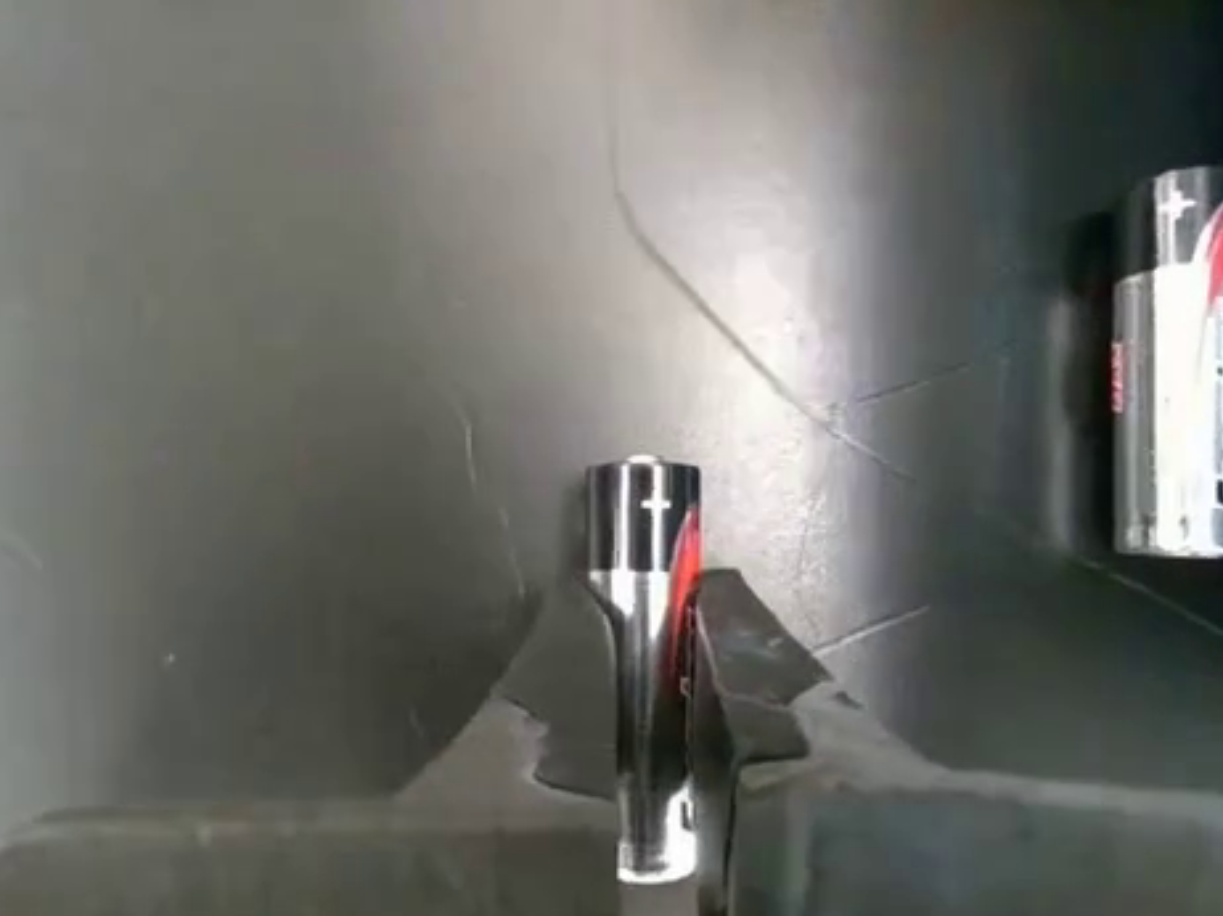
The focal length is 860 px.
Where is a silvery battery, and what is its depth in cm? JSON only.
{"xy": [1181, 387], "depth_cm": 10.6}
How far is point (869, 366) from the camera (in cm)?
11.7
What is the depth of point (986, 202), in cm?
11.8
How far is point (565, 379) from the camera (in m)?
0.12
